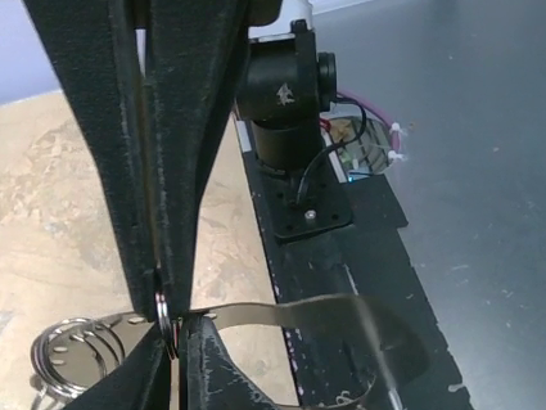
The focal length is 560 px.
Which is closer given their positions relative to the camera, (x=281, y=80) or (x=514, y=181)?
(x=281, y=80)

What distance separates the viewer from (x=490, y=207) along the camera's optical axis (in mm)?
492

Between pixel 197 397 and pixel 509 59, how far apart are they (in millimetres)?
620

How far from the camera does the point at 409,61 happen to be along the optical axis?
2.113 feet

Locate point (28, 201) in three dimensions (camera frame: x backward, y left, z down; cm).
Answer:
(-57.6, 26.5, -0.5)

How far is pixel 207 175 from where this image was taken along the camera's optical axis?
115 mm

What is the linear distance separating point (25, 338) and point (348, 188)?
32.1 centimetres

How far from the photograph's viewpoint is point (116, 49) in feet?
0.319

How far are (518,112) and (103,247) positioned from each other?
16.58 inches

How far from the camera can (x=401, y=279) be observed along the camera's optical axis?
0.451 meters

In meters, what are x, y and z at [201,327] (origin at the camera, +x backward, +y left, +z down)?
(-0.138, 0.018, 0.031)

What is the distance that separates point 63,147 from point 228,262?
0.274 meters

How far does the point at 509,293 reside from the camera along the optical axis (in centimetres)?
43.4

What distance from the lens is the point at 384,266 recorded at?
0.462 m

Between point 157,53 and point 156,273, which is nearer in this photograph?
point 157,53

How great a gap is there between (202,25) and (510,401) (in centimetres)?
36.8

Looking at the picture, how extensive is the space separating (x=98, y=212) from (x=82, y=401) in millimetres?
487

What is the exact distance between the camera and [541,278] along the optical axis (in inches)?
17.35

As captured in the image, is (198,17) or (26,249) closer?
(198,17)

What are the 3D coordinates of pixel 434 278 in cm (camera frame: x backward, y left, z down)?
(-45.0, -12.6, 5.8)

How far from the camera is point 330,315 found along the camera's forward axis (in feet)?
1.442

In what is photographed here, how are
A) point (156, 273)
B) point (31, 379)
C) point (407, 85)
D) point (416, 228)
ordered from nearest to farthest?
point (156, 273), point (31, 379), point (416, 228), point (407, 85)

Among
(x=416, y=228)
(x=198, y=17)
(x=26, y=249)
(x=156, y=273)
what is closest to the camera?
(x=198, y=17)
